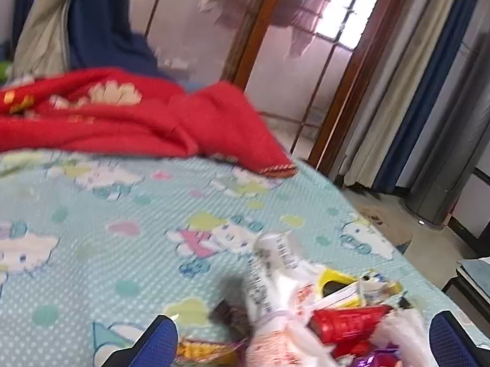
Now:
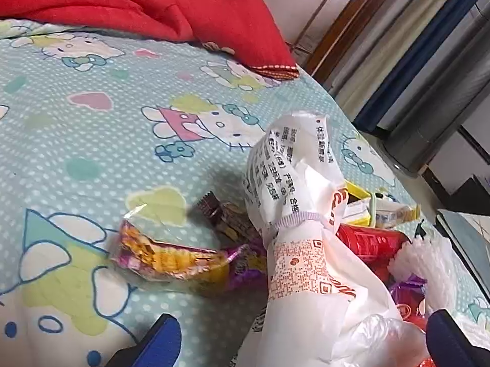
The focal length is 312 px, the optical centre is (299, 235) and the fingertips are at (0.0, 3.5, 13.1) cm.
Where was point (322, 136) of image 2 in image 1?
[284, 251]
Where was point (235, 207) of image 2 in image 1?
[242, 309]
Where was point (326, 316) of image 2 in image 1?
out of view
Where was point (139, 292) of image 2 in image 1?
out of view
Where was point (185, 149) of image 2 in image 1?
[203, 265]
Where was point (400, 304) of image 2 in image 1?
[380, 366]
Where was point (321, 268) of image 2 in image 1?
[276, 350]
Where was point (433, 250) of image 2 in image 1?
[402, 321]
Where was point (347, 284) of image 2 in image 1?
[300, 357]
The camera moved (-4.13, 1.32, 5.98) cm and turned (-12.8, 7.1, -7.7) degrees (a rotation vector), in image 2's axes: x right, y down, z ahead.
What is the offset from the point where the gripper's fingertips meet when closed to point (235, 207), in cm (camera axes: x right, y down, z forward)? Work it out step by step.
In image 1: (242, 309)
Lens distortion: small
Corrected for the turn = (242, 309) rotated by (12.8, -7.1, 7.7) degrees = (198, 228)
Disparity in x = 198 − 235 = -37 px
Pixels from centre = 198 − 299 = -101 px
Depth = (focal length × move right − pixels from centre × move ahead) / disparity = (312 × (-4.13) − (-101) × 5.98) / (-37) = (-1288.56 − (-603.98)) / (-37) = -684.58 / (-37) = 18.5 cm
Right of the camera = (x − centre x) × depth / focal length = (235 − 299) × 18.5 / 312 = -3.8 cm
Down from the camera = (y − centre y) × depth / focal length = (207 − 235) × 18.5 / 312 = -1.7 cm
From the fingertips = (right, down, depth) − fingertips = (-3.8, -1.7, 18.5) − (0.0, 3.5, 13.1) = (-3.8, -5.2, 5.4) cm
If I closed now, would that point be between the fingertips? no
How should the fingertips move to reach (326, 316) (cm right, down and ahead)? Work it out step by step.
In image 1: out of view, so can't triangulate
Depth by eye ≈ 10.1 cm
Right of the camera = (x − centre x) × depth / focal length = (326 − 299) × 10.1 / 312 = 0.9 cm
Down from the camera = (y − centre y) × depth / focal length = (316 − 235) × 10.1 / 312 = 2.6 cm
From the fingertips = (right, down, depth) − fingertips = (0.9, 2.6, 10.1) − (0.0, 3.5, 13.1) = (0.9, -0.9, -3.0) cm
If I closed now, would that point be between the fingertips? maybe
